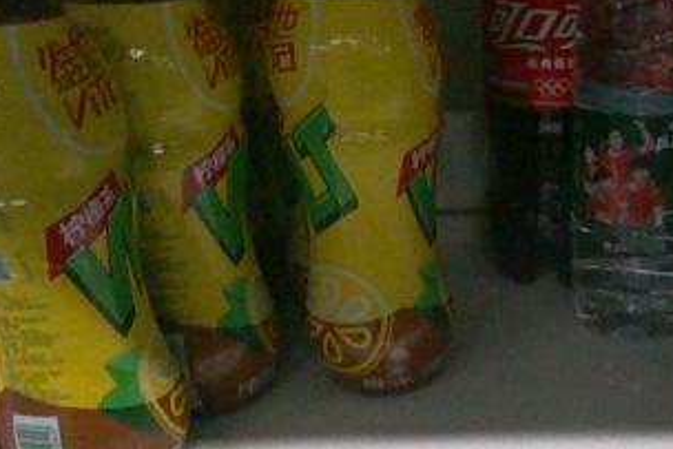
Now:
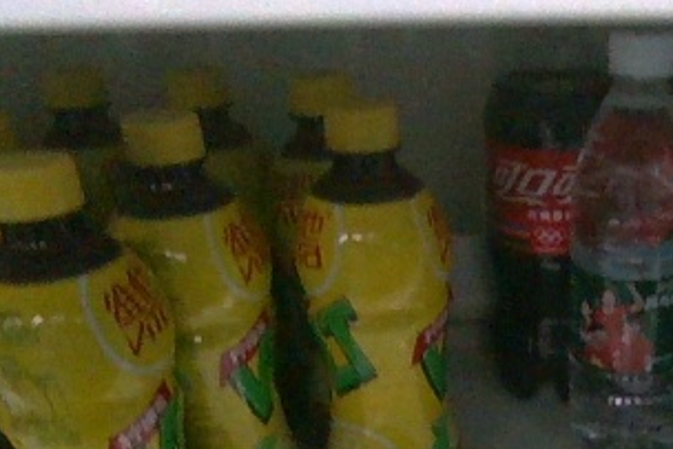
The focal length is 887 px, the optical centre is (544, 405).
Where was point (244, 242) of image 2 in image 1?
[209, 41]
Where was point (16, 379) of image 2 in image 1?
out of view
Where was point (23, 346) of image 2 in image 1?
out of view
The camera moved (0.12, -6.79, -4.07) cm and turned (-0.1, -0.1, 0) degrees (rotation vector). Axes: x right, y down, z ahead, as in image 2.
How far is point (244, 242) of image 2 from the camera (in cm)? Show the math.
In image 1: (209, 41)
Lens distortion: too large to triangulate
Estimated depth ≈ 36.5 cm
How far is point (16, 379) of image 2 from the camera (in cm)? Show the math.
In image 1: out of view, so can't triangulate
Estimated depth ≈ 29.5 cm
